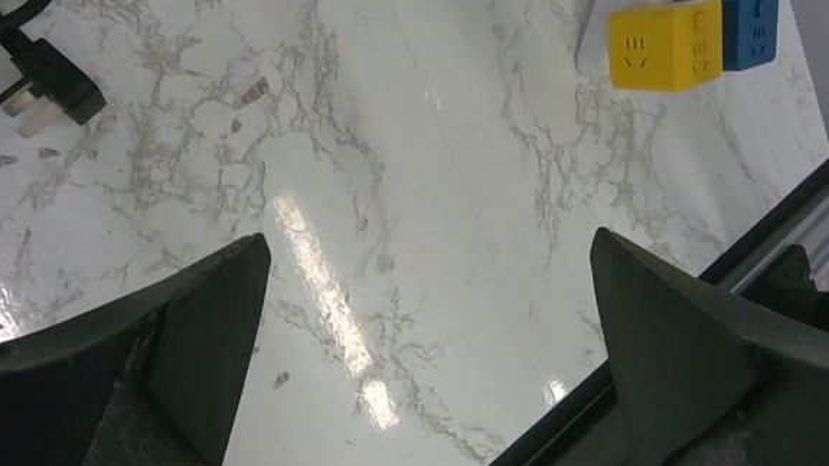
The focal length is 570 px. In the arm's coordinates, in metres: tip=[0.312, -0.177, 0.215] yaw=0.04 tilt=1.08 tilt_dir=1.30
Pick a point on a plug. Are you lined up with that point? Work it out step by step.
Plug: pixel (52, 78)
Spot straight below the gripper: (257, 245)
Offset right in the image ≈ -0.101 m
Offset up in the image ≈ 0.075 m
Image right, in the arm's axes = (cos(yaw), sin(yaw)) = (cos(0.04), sin(0.04)) = (0.999, 0.040)
Image up, in the arm's axes = (-sin(yaw), cos(yaw)) = (-0.040, 0.999)
Move = offset right · image right + offset up · image up = -0.101 · (0.999, 0.040) + 0.075 · (-0.040, 0.999) = (-0.104, 0.071) m
Goal = tip + move = (0.312, -0.177) + (-0.104, 0.071) = (0.208, -0.106) m
Distance to move = √((-0.104)² + 0.071²) = 0.126 m
Lined up (within 0.02 m)? 0.126 ≥ 0.02, so no
